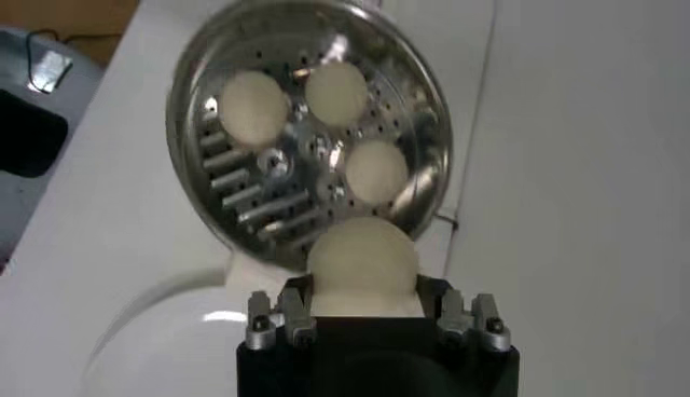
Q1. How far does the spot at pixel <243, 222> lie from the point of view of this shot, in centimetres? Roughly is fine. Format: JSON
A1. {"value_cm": 38}

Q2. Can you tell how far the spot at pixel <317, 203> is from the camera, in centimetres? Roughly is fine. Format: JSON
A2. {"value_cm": 42}

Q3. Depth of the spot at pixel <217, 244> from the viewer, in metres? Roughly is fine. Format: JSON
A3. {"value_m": 0.51}

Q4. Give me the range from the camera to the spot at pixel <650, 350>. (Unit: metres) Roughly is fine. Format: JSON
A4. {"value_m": 0.31}

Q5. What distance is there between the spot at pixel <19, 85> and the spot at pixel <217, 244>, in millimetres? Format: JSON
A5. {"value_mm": 861}

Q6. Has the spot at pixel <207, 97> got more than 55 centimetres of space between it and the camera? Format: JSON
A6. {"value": false}

